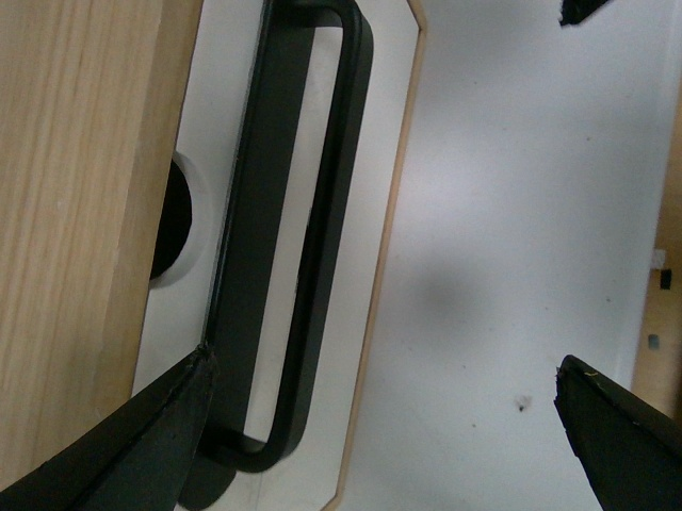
(1) Measure how far the spot at pixel x=95, y=268 and the handle @ x=321, y=266 are from each other. In millimeters, please.
Solution: The handle @ x=321, y=266 lies at a distance from the spot at pixel x=95, y=268 of about 68 millimeters.
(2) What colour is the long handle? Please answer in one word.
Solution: Black
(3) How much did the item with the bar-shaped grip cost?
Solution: The photo cannot show that.
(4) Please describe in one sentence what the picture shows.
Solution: The picture shows a close view of a long black handle on a white panel, with a light wooden surface on one side, a pale smooth surface on the other, and dark gripper fingers at the edges.
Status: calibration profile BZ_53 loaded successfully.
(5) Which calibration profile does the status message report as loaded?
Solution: The loaded calibration profile is BZ_53.
(6) Depth of the spot at pixel x=231, y=186 from the viewer (millimeters)?
Solution: The spot at pixel x=231, y=186 appears at a camera distance of 145 millimeters.
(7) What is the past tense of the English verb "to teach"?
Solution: It is "taught".
